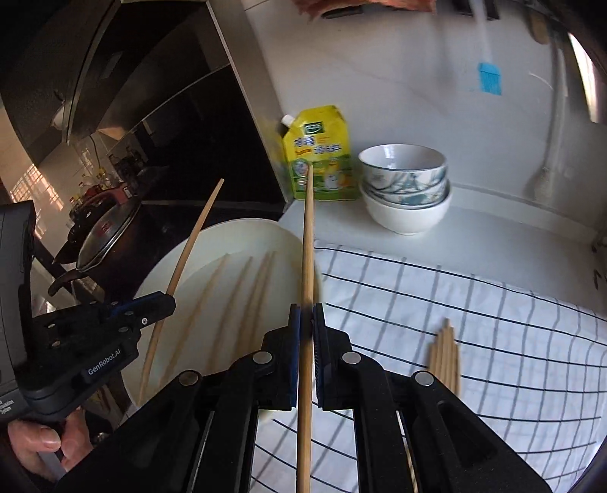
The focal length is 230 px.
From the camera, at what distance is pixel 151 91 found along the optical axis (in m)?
0.333

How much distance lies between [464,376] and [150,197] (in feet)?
3.338

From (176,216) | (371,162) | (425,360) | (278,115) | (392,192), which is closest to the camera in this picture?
(425,360)

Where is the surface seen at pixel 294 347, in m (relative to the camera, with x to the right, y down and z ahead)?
(-0.004, 0.036, 0.089)

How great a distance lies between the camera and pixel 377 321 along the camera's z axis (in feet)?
0.841

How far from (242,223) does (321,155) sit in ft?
0.625

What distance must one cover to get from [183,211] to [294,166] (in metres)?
0.376

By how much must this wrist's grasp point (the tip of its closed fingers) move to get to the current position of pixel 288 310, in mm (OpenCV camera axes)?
(-21, 25, 141)

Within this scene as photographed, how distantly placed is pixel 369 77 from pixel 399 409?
15.07 inches

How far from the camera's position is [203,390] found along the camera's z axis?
0.214ft

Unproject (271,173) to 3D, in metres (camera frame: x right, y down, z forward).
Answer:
(-0.061, -0.153, 0.398)

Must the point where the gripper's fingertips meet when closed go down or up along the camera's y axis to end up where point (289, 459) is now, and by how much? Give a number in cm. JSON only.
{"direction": "down", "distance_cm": 17.1}

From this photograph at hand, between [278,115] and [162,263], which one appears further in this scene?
[278,115]

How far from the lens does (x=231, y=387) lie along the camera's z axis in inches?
2.48

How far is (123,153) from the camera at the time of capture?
1.938 ft

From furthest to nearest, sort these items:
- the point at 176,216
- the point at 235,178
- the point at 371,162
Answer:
the point at 176,216 > the point at 235,178 > the point at 371,162

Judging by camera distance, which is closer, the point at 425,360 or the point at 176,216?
the point at 425,360

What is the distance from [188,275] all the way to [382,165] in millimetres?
350

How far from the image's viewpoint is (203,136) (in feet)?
1.267

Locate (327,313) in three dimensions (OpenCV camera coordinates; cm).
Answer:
(2.8, 6.7, 28.3)

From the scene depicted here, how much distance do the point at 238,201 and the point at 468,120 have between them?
482mm

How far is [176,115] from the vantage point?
1.201 feet

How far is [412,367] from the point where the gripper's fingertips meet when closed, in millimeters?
159

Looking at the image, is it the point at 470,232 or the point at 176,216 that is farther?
the point at 176,216

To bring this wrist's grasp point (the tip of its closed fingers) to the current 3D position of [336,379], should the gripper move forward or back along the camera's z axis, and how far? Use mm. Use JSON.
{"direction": "back", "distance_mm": 55}

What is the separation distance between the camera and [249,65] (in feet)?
0.886

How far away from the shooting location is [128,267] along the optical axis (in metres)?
0.315
